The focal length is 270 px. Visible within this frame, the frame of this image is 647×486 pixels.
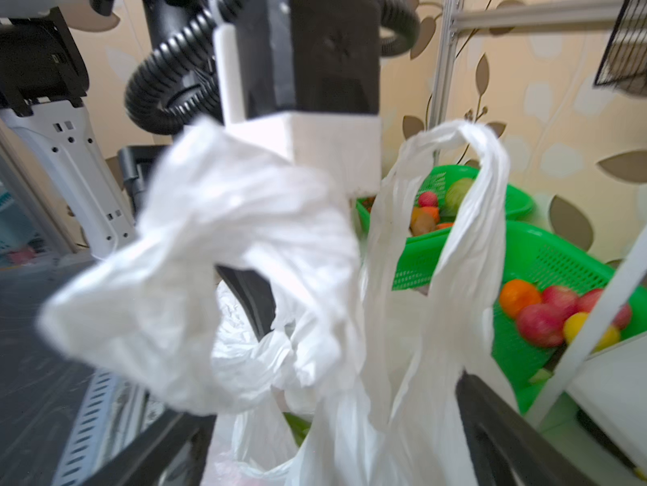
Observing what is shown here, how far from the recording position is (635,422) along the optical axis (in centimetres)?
18.5

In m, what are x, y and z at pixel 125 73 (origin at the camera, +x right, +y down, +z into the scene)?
(-0.397, -0.320, 0.565)

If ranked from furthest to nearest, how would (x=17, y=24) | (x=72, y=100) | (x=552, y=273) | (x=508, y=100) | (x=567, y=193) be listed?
(x=508, y=100) > (x=567, y=193) > (x=552, y=273) > (x=72, y=100) > (x=17, y=24)

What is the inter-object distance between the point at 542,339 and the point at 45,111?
66.0 cm

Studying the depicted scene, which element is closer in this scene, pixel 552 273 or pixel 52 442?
pixel 52 442

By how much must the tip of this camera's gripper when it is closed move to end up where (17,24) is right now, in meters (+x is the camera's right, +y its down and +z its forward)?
(-0.296, -0.243, 0.178)

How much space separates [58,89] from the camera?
30.6cm

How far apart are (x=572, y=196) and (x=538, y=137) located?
13.0cm

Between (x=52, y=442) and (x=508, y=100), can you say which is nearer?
(x=52, y=442)

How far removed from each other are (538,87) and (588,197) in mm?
225

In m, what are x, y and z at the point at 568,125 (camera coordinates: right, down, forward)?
(0.462, -0.208, 0.481)

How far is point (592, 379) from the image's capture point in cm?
21.1

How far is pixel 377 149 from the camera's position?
2.79 inches

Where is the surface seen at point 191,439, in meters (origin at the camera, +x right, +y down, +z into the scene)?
(-0.039, 0.054, 0.084)

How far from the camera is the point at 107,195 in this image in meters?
0.359

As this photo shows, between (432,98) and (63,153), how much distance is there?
818mm

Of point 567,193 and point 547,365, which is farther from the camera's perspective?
point 567,193

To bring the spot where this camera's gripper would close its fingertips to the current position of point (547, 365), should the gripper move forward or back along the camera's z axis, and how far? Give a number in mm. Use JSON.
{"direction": "forward", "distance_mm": 261}

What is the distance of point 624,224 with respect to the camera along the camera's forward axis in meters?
0.432

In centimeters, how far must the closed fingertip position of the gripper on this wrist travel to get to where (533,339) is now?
42.4

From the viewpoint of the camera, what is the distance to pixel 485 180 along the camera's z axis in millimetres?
97

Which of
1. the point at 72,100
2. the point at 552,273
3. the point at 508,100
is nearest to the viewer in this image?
the point at 72,100

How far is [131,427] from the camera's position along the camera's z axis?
37.6 centimetres

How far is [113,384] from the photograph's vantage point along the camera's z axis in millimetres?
425

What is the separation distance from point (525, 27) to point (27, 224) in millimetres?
1181

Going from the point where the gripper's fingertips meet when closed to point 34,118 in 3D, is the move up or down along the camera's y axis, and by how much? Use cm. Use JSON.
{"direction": "up", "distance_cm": 16.8}
